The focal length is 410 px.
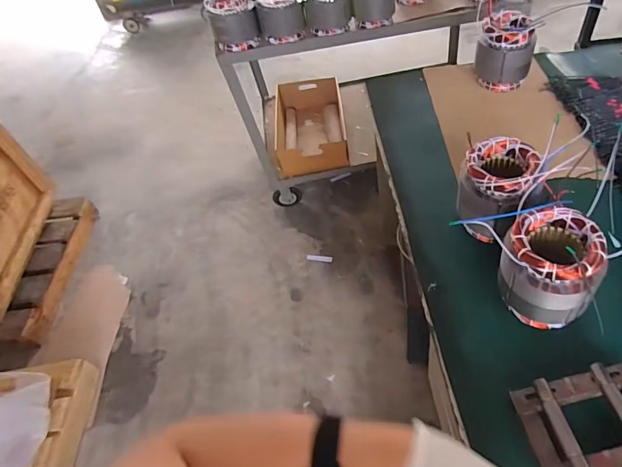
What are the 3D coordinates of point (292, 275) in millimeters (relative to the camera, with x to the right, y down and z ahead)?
(-65, 173, 1859)

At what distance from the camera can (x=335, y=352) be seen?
5.333 ft

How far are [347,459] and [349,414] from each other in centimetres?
117.4

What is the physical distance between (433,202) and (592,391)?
0.477 meters

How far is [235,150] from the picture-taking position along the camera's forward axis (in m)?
2.371

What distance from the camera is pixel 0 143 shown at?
6.212 feet

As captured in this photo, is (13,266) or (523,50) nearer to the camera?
(523,50)

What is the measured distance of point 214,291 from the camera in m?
1.885

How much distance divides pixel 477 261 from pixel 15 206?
1927mm

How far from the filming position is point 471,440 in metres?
0.638

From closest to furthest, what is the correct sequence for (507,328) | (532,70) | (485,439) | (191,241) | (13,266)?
(485,439) → (507,328) → (532,70) → (13,266) → (191,241)

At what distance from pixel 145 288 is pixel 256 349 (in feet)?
2.160

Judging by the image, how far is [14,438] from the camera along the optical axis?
140.2 centimetres

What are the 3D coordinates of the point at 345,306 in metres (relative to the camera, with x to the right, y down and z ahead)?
(0.156, 0.293, 1.727)

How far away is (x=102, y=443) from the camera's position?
1.581m

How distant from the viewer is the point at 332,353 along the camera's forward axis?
162.5 cm

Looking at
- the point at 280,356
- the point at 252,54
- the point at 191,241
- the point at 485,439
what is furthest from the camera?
the point at 191,241

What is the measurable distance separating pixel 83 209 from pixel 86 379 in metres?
0.940

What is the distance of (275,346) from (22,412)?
0.734 meters

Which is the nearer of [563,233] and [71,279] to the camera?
[563,233]

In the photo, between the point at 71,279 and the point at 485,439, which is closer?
the point at 485,439

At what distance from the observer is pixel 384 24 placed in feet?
4.592

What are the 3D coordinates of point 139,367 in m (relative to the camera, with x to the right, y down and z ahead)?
(-0.616, 0.490, 1.725)
